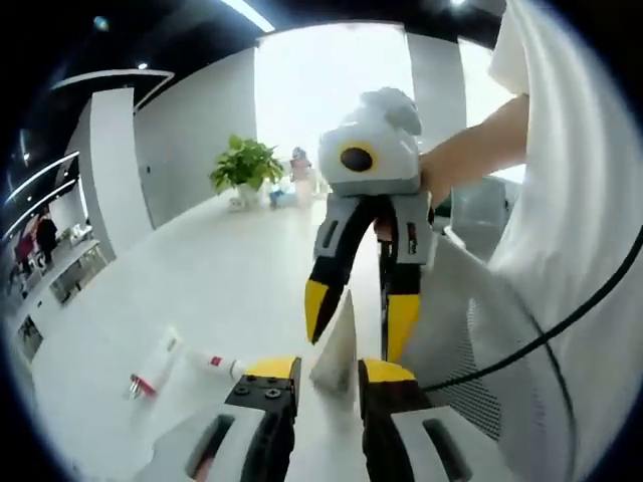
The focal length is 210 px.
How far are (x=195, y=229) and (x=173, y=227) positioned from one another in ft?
0.78

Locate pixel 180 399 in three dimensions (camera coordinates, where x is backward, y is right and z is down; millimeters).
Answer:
(-205, -222, 200)

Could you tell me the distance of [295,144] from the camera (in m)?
2.02

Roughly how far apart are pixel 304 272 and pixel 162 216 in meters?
3.26

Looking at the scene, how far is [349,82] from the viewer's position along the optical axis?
1.62 metres

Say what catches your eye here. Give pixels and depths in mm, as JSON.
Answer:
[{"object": "potted plant", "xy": [244, 166], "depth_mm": 858}]

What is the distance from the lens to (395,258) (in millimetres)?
148

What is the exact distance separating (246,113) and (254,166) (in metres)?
1.68

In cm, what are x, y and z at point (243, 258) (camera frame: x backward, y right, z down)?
(-54.0, -23.6, -1.2)

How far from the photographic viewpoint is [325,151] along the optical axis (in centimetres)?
13.4

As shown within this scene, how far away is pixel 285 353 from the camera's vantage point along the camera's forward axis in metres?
0.29

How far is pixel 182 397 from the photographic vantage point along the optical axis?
0.683ft

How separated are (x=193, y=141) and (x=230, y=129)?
1.878ft

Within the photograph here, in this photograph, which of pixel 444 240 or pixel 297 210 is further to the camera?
pixel 297 210

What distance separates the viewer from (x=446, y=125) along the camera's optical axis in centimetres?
165.5

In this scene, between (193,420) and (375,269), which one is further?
(375,269)

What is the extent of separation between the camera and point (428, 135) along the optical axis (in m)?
1.75

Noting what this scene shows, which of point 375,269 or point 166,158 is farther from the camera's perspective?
point 166,158
